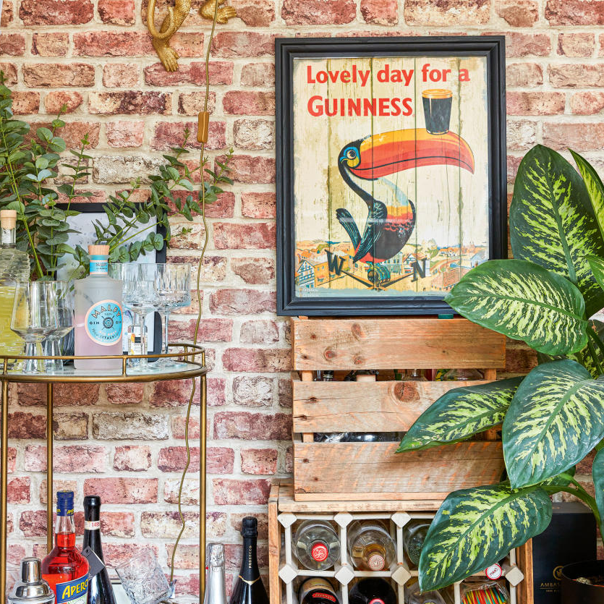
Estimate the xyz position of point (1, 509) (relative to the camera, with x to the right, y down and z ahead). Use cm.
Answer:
(-54, 37, 122)

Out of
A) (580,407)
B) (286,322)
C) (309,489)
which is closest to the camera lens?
(580,407)

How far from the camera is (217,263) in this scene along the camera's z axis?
167 cm

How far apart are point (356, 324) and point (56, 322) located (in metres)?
0.60

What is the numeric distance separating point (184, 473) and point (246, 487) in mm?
167

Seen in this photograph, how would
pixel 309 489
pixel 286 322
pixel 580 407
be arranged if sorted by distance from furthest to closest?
1. pixel 286 322
2. pixel 309 489
3. pixel 580 407

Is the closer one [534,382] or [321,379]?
[534,382]

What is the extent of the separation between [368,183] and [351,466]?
2.23ft

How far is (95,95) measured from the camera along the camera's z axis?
1684mm

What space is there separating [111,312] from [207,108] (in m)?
0.64

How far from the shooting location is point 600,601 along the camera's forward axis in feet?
4.20

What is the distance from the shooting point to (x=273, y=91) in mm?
1676

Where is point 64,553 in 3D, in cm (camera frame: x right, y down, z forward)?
(-49, 52, 140)

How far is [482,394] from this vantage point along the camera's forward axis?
131cm

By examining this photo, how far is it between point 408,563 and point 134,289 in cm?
82

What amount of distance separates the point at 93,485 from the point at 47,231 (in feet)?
2.02

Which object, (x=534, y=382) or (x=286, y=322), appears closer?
(x=534, y=382)

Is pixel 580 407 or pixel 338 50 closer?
pixel 580 407

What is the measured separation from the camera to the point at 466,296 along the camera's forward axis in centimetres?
121

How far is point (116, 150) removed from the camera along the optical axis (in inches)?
66.2

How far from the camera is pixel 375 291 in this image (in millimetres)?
1653

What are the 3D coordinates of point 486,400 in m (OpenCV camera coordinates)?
(0.35, 0.19, 1.30)

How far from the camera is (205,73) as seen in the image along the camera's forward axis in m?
1.67
